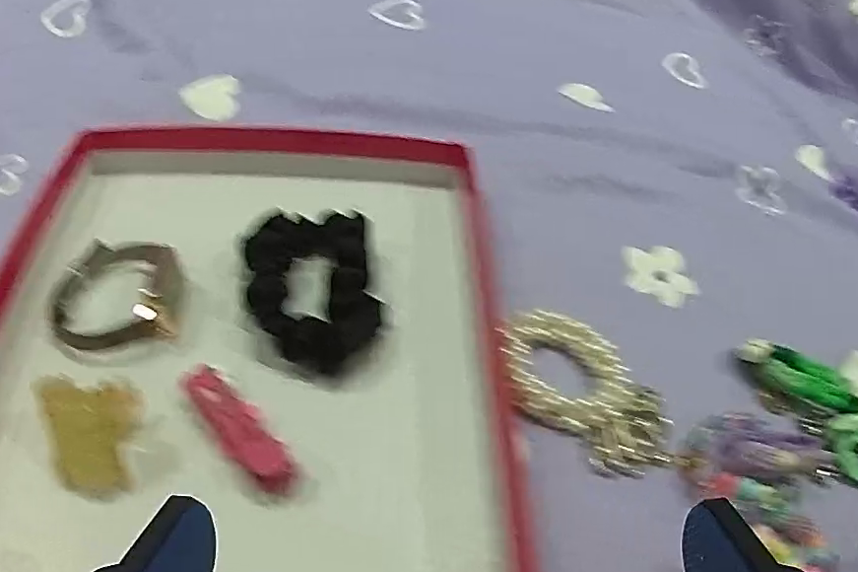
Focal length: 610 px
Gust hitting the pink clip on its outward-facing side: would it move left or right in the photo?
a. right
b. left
a

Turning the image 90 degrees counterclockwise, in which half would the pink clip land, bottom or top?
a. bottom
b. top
a

